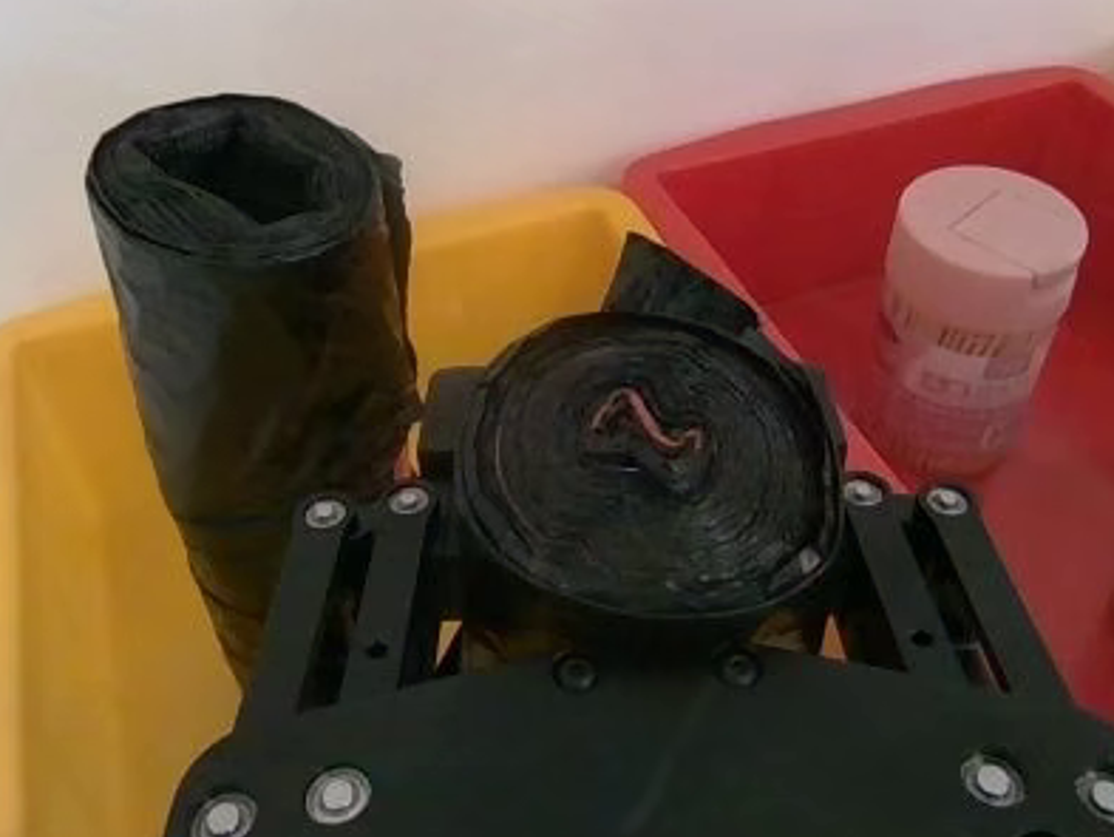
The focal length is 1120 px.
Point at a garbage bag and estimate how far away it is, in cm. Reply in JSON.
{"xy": [248, 219], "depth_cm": 17.2}
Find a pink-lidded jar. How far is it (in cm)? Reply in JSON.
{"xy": [985, 248], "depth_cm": 29.9}
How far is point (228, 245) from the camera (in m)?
0.167
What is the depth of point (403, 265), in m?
0.202
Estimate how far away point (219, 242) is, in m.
0.168
